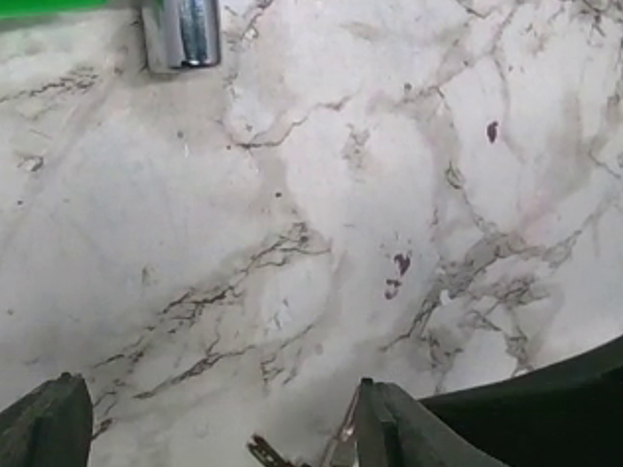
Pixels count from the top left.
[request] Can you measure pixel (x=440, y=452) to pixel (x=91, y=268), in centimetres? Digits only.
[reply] 14.2
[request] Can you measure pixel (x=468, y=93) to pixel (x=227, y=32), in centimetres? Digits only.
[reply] 12.8
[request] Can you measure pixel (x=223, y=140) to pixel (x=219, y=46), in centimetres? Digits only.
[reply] 3.5
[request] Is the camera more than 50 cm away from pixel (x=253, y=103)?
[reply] Nope.
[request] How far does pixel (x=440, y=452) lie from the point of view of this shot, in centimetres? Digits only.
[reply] 10.4
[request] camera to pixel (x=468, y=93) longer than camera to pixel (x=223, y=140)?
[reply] Yep.
